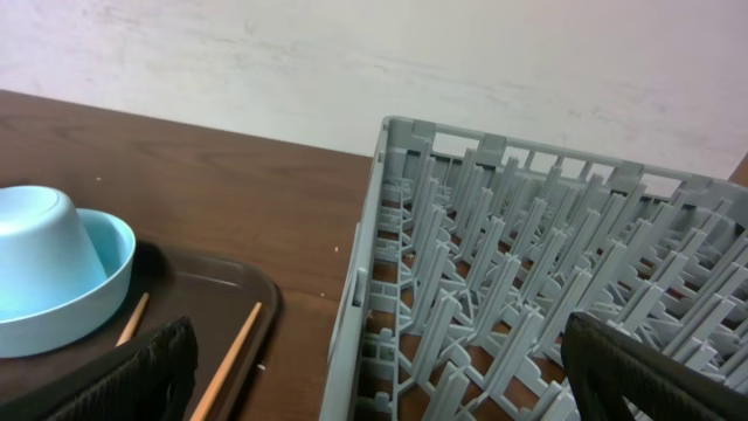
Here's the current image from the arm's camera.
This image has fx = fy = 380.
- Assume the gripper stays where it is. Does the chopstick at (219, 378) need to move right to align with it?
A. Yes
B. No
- A
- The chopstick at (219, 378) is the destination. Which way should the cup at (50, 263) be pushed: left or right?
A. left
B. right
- B
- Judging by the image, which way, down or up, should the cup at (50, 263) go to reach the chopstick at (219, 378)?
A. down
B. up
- A
